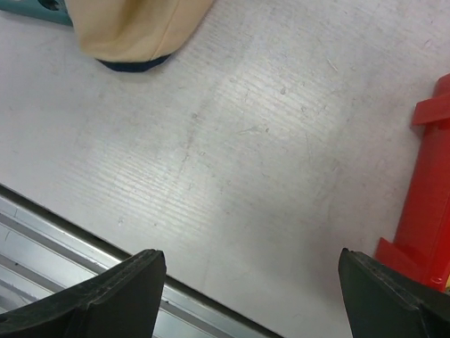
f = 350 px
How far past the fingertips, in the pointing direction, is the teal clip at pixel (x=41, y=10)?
Roughly 15.0 centimeters
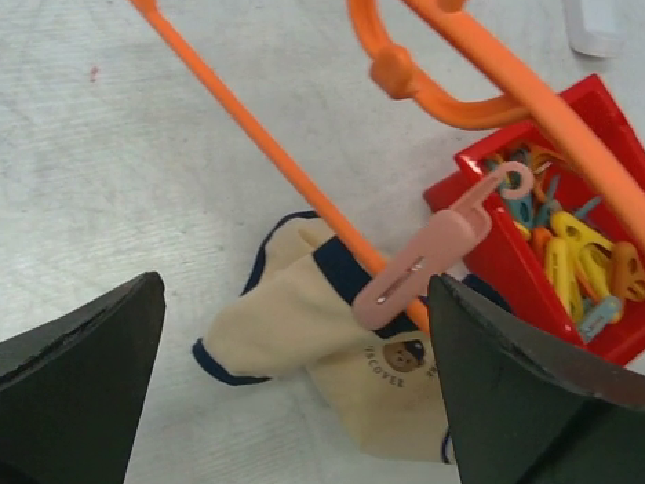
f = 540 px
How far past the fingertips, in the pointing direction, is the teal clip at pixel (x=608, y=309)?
Roughly 9.7 centimeters
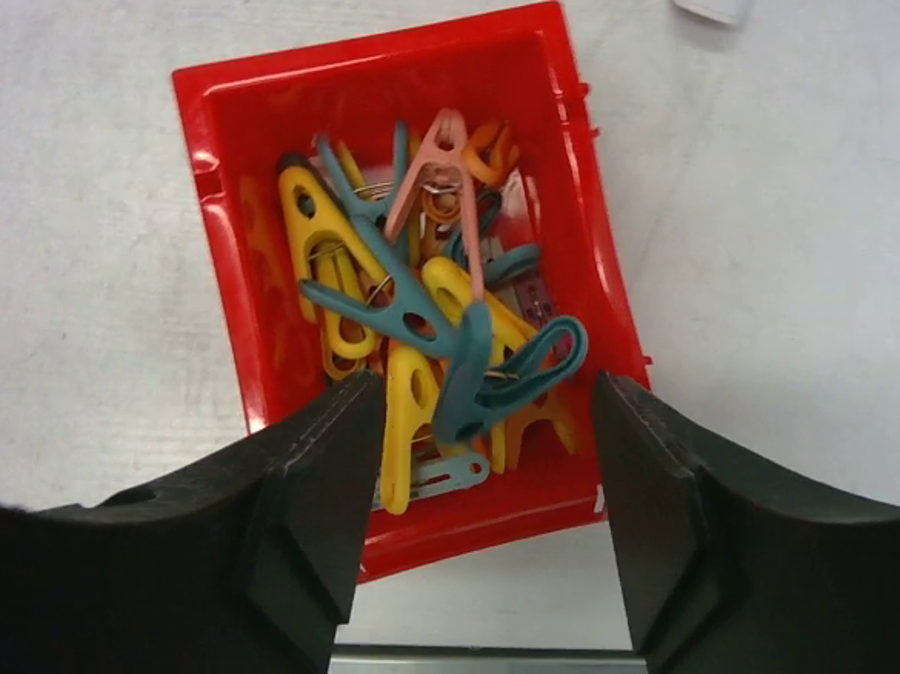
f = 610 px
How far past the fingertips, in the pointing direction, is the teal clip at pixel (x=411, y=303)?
Roughly 5.2 centimeters
